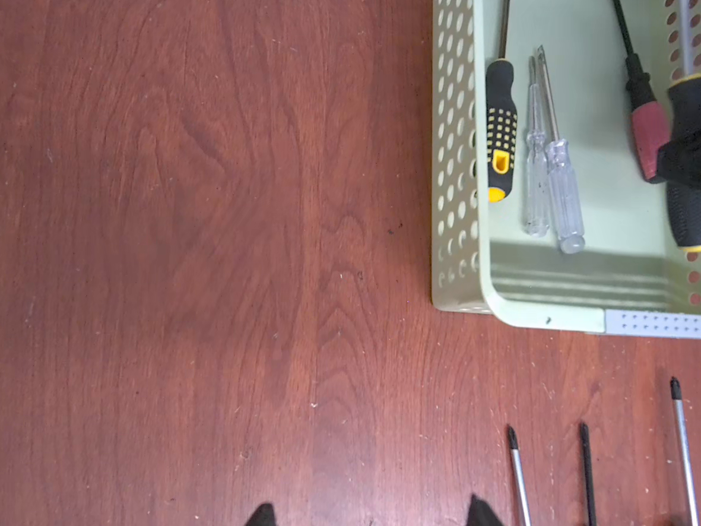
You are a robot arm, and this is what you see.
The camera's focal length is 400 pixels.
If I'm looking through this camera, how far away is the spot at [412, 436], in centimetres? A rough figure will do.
24

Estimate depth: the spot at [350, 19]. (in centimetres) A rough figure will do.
28

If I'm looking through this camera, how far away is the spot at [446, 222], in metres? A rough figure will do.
0.23

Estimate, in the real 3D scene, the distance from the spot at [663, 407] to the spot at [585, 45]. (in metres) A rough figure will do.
0.27

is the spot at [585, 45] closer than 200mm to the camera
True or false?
false

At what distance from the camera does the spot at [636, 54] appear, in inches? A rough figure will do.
12

